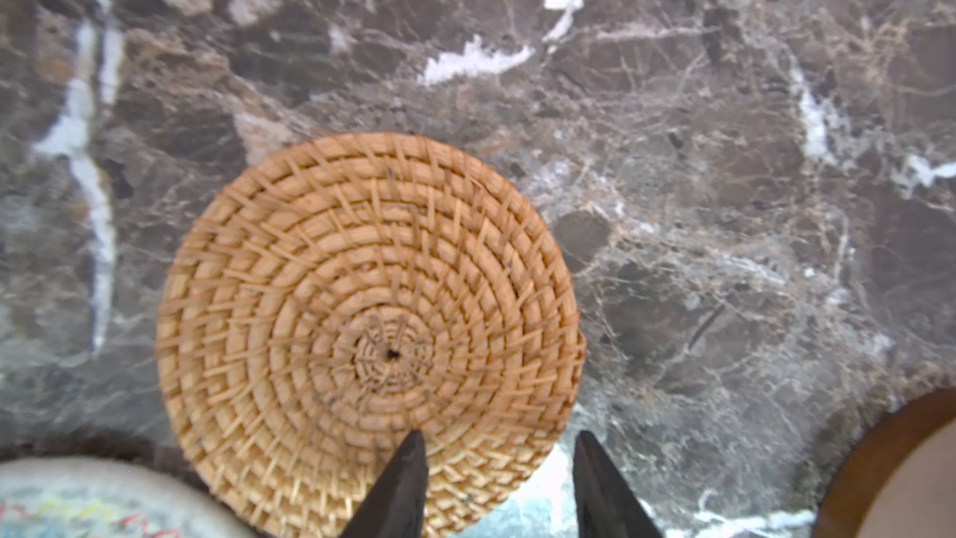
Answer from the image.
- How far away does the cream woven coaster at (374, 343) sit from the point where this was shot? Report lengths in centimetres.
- roughly 9.2 cm
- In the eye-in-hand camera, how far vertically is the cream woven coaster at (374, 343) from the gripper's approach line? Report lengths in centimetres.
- up by 2.6 cm
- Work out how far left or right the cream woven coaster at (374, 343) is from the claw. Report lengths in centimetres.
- left by 3.2 cm
